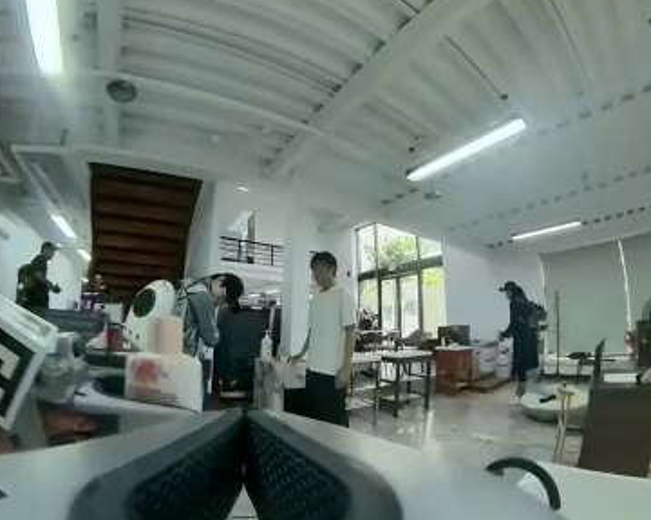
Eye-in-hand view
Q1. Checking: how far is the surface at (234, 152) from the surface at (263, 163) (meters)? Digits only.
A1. 0.35

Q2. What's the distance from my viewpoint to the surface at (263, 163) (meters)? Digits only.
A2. 2.92

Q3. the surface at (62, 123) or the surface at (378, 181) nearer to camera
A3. surface at (62, 123)

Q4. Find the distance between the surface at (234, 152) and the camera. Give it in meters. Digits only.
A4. 2.72

